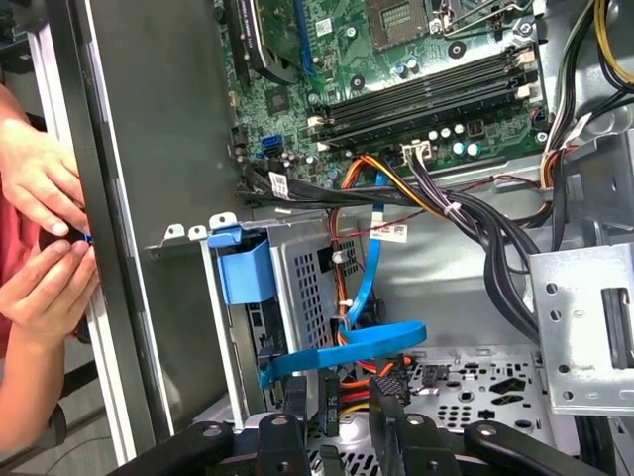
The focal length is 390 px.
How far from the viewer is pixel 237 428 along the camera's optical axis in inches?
8.62

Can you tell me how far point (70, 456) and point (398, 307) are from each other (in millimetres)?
1761

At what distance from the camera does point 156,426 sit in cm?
22.3

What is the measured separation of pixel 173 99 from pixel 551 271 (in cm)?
26.2

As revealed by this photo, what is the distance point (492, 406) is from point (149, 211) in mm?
238

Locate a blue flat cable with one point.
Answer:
(351, 343)

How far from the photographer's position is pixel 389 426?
0.382 feet

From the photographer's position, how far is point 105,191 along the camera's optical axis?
21.6cm

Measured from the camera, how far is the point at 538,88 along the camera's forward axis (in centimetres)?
25.8

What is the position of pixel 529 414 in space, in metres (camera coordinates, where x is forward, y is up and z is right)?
(0.220, -0.097, 0.121)

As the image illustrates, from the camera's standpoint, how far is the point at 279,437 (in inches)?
4.07

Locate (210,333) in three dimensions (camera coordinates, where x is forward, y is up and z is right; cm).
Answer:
(28.7, -6.7, -7.6)

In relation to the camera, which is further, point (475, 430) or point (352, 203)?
point (352, 203)

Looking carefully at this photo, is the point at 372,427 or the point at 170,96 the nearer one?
the point at 372,427

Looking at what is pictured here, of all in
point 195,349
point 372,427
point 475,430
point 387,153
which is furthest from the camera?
point 387,153

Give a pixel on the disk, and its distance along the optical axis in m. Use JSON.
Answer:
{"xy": [245, 271], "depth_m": 0.202}

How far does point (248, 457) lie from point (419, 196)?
0.185m

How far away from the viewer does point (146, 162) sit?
0.242 m

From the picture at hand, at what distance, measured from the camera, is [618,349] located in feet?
0.443
